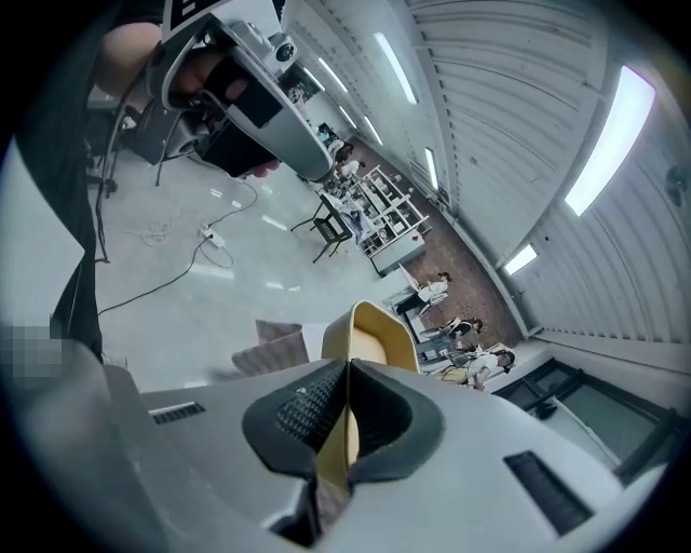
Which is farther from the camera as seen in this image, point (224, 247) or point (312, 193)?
point (312, 193)

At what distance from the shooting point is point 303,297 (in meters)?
1.958

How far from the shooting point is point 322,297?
2.268 meters

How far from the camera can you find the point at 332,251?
319.6 centimetres

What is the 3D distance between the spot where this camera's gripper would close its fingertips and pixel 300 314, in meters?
1.790

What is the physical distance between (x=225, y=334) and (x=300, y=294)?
1.017m

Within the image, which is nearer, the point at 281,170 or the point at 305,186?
the point at 281,170

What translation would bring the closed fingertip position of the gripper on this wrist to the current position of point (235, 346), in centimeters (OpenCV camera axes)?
(-83.1, 45.7, 92.2)

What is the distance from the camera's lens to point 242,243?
1.540 metres

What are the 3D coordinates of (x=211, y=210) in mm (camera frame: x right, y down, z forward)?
(-1414, -700, 1322)

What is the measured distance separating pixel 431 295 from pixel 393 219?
2.646 metres

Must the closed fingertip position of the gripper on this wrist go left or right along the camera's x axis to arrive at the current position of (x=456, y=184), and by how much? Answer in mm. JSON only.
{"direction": "right", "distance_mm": 2787}

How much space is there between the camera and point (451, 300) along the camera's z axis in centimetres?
433.1

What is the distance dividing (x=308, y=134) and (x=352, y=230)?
2146 millimetres

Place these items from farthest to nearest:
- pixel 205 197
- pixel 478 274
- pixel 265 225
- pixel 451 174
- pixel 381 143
pixel 381 143 > pixel 478 274 > pixel 451 174 > pixel 265 225 > pixel 205 197

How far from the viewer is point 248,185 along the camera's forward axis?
6.665 feet

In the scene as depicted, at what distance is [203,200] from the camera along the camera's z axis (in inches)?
49.86

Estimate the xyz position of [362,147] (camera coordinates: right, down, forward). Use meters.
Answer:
(0.528, -4.913, 5.184)

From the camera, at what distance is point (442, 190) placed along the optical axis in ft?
13.502

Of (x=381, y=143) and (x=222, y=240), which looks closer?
(x=222, y=240)

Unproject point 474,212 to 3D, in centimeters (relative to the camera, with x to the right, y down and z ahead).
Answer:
(328.2, -170.8, 346.1)

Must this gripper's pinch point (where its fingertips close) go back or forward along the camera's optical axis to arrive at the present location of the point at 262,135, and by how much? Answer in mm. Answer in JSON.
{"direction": "back", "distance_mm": 30}

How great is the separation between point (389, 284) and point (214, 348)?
3.699m

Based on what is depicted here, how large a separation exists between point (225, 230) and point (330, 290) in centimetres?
163.9

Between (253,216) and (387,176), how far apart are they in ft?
16.618

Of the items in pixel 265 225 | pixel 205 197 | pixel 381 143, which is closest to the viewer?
pixel 205 197

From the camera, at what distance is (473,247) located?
411.3 cm
